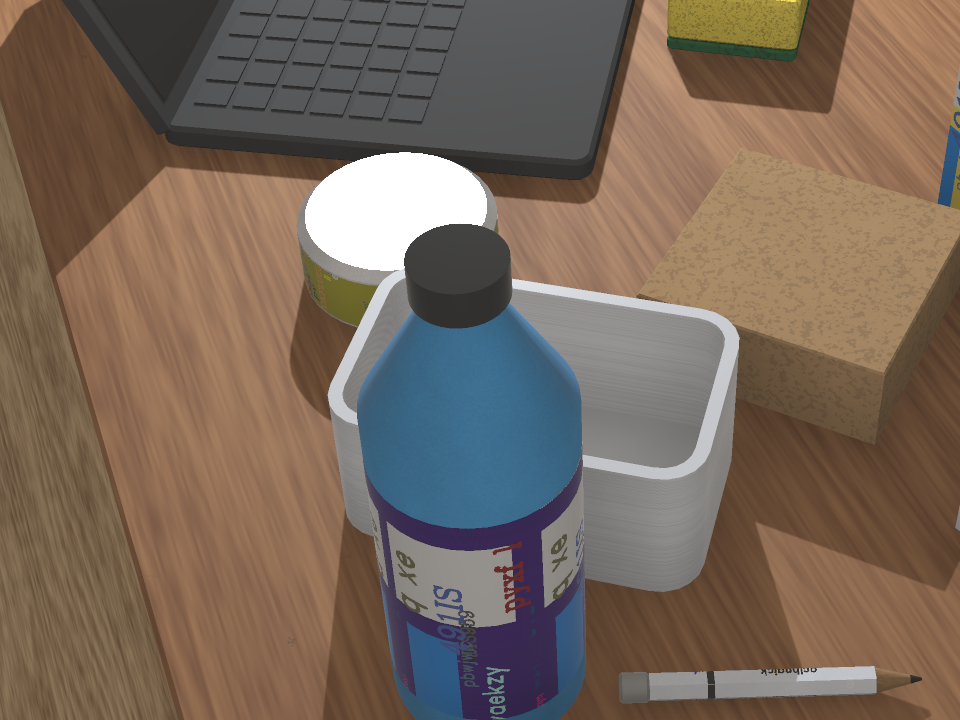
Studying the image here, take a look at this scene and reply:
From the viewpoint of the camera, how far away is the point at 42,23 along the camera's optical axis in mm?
950

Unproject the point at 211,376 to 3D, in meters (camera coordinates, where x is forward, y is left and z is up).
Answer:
(0.759, 0.111, -0.007)

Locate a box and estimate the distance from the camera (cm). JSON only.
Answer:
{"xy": [816, 286], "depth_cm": 72.1}

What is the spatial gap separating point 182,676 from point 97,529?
1.057m

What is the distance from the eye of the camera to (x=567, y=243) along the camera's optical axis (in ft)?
2.647

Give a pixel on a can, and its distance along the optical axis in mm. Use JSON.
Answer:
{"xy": [380, 223], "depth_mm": 769}

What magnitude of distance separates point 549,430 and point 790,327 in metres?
0.198

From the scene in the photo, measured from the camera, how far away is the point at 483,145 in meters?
0.840

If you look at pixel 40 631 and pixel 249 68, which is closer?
pixel 249 68

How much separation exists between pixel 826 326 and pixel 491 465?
0.726ft

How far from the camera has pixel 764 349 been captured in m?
0.708

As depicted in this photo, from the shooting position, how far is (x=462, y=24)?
909 mm

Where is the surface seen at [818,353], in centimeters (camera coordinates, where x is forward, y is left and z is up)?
(69.6, -12.8, 0.2)

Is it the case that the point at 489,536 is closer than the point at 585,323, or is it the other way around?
the point at 489,536

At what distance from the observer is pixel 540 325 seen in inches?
27.83

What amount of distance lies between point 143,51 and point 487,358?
394mm

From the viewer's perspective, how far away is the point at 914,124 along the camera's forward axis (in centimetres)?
85.4

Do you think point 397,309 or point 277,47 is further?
point 277,47

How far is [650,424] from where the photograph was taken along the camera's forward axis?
0.723 metres
